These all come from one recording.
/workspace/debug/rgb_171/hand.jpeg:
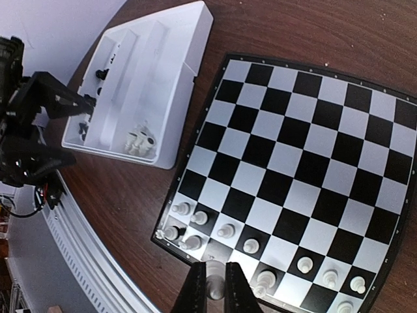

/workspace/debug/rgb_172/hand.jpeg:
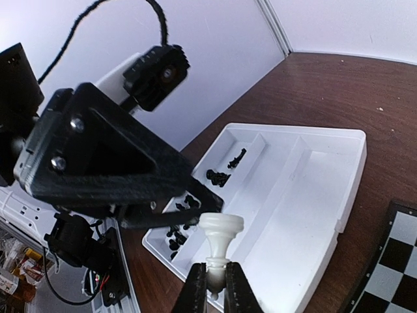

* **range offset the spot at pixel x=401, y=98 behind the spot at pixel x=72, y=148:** 7.6 inches
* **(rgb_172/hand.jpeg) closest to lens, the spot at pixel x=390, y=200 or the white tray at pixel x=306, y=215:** the spot at pixel x=390, y=200
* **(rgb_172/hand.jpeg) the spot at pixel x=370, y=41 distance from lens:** 15.3 inches
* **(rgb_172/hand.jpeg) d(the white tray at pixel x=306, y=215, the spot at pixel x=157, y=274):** 10.1 inches
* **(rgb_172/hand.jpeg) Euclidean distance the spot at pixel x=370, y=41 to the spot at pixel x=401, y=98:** 8.2 inches
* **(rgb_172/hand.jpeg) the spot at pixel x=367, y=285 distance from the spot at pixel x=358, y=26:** 21.1 inches
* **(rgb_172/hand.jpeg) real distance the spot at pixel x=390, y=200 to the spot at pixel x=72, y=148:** 11.8 inches
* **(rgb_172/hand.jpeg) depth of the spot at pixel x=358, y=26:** 15.4 inches
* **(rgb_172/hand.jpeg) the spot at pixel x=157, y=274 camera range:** 12.9 inches
